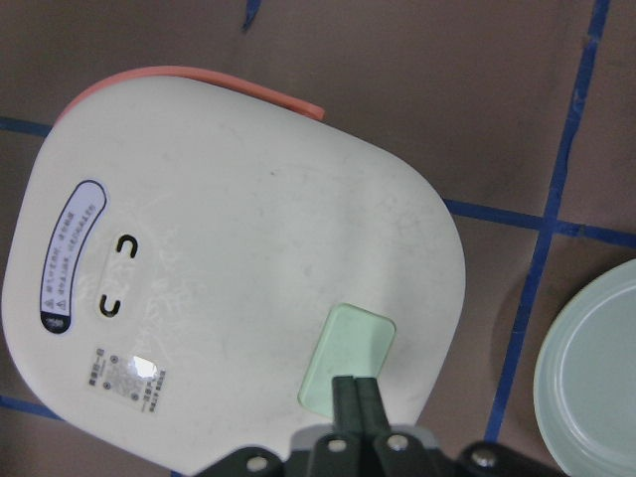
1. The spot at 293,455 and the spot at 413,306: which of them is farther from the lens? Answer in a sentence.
That's the spot at 413,306.
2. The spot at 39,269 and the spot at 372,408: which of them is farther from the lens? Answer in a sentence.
That's the spot at 39,269.
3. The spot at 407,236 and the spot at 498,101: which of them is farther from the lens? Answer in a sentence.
That's the spot at 498,101.
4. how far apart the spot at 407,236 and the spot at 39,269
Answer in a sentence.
It comes to 144 mm.
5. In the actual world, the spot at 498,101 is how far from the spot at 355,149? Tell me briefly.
Roughly 208 mm in a straight line.
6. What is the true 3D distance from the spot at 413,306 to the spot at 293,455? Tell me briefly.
approx 75 mm
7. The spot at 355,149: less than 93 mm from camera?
nope
